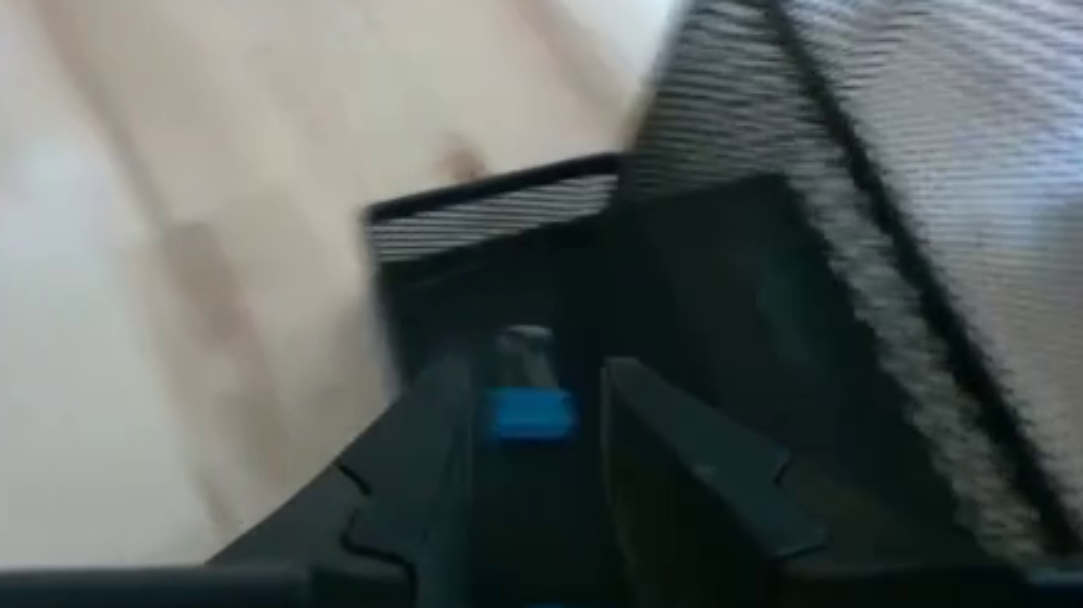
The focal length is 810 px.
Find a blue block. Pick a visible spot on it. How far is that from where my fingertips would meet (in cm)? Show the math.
Where the fingertips would meet: at (551, 391), depth ≈ 10.9 cm
Blue block: at (532, 409), depth ≈ 16.8 cm
Ahead = object depth − fingertip depth = 16.8 − 10.9 = 5.9 cm
Right of the fingertips ≈ 0.2 cm
Down from the fingertips ≈ 1.4 cm
Straight-line distance = √(ahead² + right² + down²) = √(5.9² + 0.2² + 1.4²) = 6.1 cm
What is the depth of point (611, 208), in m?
0.17
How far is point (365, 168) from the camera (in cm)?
19.3
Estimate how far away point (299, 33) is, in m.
0.21
